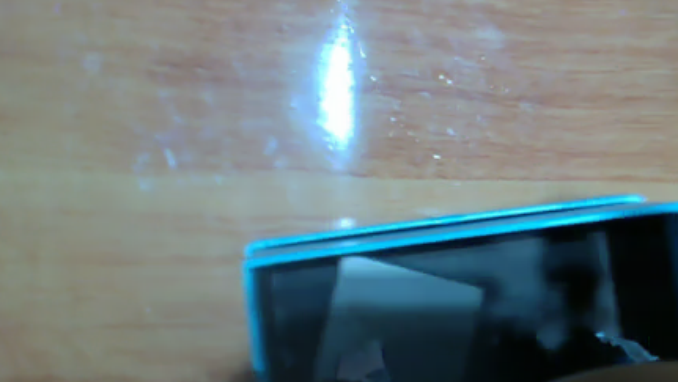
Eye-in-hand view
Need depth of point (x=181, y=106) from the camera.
0.294 metres
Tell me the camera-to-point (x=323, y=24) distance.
0.295 metres
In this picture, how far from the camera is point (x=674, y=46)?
0.300 metres
